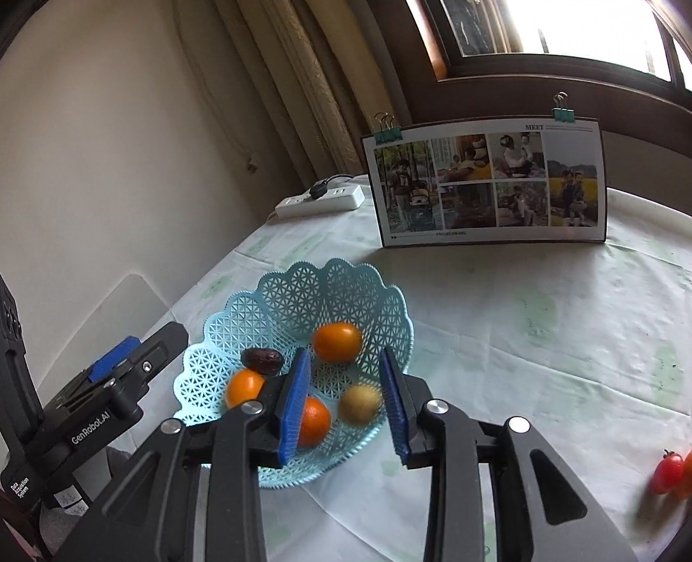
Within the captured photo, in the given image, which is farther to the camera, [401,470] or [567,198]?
[567,198]

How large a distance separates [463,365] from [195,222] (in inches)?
30.73

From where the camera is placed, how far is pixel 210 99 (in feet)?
2.019

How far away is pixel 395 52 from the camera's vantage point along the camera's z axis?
546mm

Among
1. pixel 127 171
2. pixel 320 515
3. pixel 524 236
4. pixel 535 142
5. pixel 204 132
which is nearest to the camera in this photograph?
pixel 320 515

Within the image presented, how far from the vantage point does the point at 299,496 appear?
0.155m

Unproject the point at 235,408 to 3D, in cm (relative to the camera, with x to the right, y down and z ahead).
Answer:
(-3.4, 4.0, 7.4)

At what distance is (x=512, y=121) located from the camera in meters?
0.216

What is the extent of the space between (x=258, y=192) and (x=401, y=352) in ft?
2.607

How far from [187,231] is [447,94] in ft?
2.668

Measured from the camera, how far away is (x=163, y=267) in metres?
0.671

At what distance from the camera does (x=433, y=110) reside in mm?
624

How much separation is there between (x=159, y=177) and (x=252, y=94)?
1.277 feet

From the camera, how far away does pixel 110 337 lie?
22.36 inches

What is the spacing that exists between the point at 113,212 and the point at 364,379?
75.8 centimetres

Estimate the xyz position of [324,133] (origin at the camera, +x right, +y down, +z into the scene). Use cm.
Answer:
(-6.2, -42.8, 71.5)

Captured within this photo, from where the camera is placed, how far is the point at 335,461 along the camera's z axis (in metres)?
0.127

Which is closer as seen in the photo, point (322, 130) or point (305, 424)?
point (305, 424)

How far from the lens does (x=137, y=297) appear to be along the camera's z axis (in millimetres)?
620

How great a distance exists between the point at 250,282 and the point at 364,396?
285 mm

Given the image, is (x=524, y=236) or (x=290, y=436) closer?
(x=290, y=436)

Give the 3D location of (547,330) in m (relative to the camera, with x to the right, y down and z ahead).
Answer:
(0.171, 0.041, 0.185)

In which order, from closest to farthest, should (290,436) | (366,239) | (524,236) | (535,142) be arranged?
1. (290,436)
2. (535,142)
3. (524,236)
4. (366,239)
